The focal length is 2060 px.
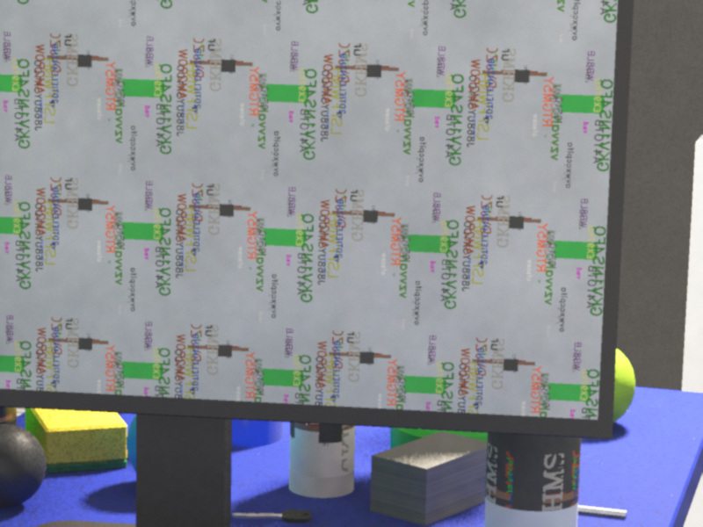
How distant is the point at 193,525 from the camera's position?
126.5cm

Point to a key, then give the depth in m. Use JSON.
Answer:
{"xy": [285, 516], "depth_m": 1.398}

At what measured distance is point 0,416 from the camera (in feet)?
4.808

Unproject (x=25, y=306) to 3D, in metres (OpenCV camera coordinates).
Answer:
(-0.196, 0.026, 1.240)

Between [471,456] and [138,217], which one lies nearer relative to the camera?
[138,217]

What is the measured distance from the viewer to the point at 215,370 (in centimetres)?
123.4

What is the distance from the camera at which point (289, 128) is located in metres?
1.201

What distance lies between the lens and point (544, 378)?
3.978ft

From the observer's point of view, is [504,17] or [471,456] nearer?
[504,17]

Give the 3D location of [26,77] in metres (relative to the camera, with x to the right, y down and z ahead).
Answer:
(-0.191, -0.109, 1.213)

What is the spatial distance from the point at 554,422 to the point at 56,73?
358 millimetres

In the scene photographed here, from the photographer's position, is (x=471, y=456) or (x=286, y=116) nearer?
(x=286, y=116)

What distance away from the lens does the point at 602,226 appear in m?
1.191

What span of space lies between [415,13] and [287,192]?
12.9cm

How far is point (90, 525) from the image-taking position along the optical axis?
4.417 ft

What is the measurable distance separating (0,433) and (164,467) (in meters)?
0.182

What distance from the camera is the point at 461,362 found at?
1.216 meters

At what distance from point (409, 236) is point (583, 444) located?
445 millimetres
